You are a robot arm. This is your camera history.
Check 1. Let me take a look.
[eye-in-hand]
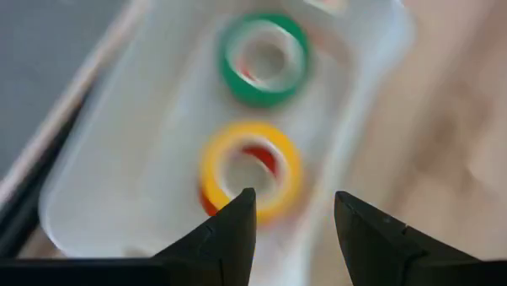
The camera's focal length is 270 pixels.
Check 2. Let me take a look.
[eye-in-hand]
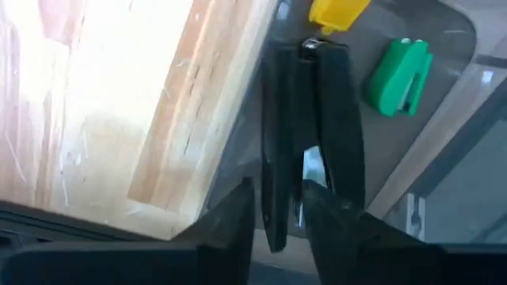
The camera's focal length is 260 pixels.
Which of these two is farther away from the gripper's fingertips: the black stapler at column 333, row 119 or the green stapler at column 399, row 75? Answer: the green stapler
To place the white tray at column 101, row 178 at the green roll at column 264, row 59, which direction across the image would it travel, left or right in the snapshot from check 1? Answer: right
